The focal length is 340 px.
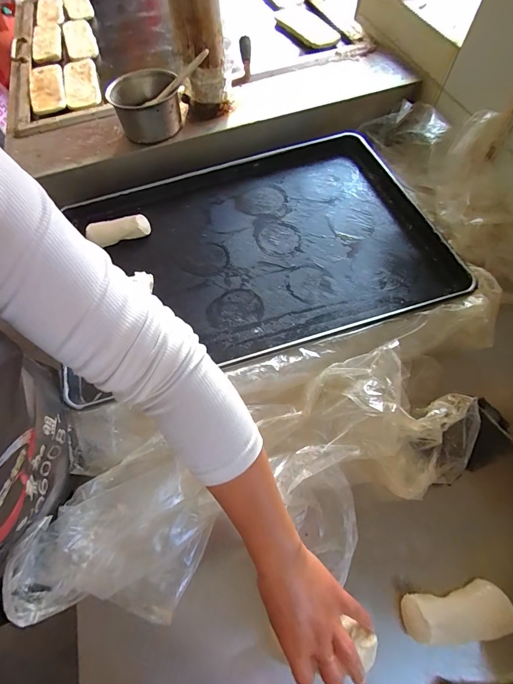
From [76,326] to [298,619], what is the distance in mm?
336

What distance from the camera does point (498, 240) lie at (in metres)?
0.58

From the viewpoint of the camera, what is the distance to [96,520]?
381 millimetres

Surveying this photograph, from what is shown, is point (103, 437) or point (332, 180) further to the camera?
point (332, 180)

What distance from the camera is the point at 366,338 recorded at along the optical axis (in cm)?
46.7

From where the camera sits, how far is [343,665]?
13.69 inches

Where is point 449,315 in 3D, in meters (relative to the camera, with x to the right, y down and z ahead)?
(0.257, -0.038, 0.478)

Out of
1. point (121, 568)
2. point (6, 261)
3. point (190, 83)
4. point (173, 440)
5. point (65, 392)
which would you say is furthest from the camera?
point (190, 83)

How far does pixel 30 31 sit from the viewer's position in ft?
2.69

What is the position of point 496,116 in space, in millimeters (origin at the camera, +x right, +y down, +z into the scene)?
(372, -355, 549)

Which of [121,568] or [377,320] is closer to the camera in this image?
[121,568]

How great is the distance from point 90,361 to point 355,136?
2.086 ft

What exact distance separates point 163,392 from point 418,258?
0.47 metres

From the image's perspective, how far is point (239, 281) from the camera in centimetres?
54.4

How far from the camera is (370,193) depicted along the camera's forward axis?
619mm

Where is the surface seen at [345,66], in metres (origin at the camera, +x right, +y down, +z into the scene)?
(0.184, -0.587, 0.712)

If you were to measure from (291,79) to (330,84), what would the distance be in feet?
0.29

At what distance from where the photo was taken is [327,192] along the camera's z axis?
629 millimetres

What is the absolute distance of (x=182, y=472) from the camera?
40.6 cm

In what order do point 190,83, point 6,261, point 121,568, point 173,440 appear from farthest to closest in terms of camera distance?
point 190,83 > point 121,568 > point 173,440 > point 6,261

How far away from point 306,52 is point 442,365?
0.74 m

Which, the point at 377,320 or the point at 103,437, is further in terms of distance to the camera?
the point at 377,320

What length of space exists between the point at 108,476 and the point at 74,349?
227 mm
